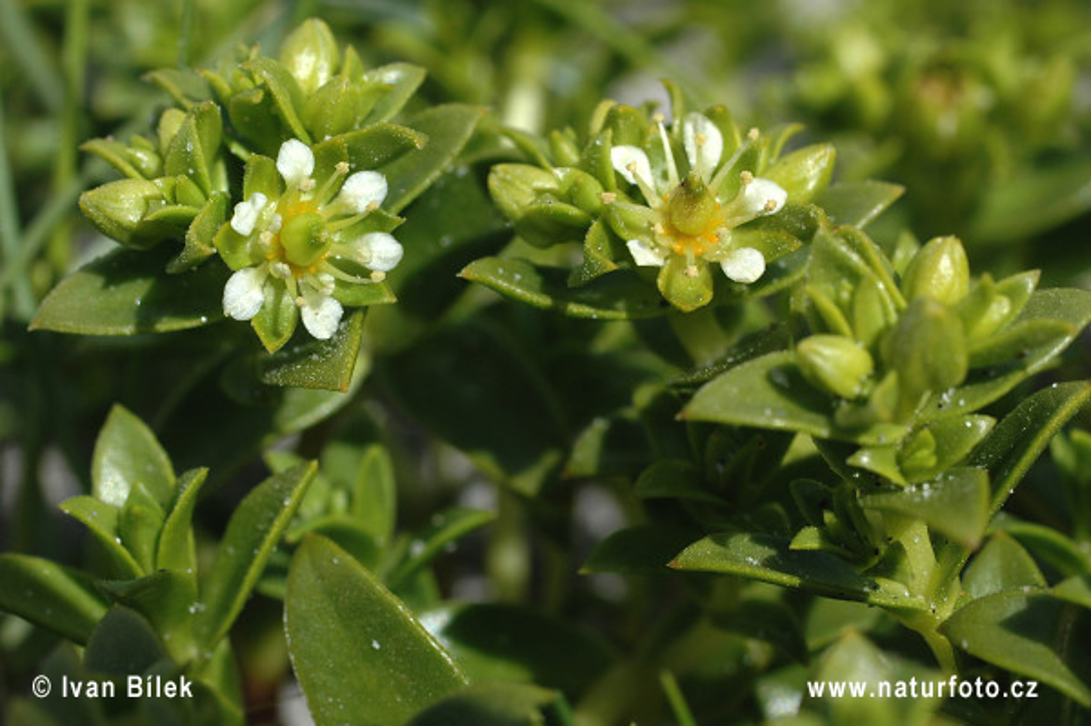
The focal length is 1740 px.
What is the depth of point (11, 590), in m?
0.099
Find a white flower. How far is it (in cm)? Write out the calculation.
Location: (308, 241)
Edge pixels: (231, 317), (377, 171)
Apparent size = √((377 - 231)² + (317 - 171)²) = 206 px
True size ≈ 1.2 cm
Depth = focal length · true size / apparent size = 1740 · 1.2 / 206 = 10.1 cm
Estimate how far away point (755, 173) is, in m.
0.099
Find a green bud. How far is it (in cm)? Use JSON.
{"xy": [926, 352], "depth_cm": 8.4}
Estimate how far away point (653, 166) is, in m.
0.101
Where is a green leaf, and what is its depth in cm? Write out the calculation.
Location: (791, 568)
Edge pixels: (688, 546), (926, 605)
Apparent size = √((926 - 688)² + (605 - 546)²) = 245 px
True size ≈ 1.3 cm
Depth = focal length · true size / apparent size = 1740 · 1.3 / 245 = 9.2 cm
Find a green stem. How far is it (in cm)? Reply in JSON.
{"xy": [700, 335], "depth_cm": 10.6}
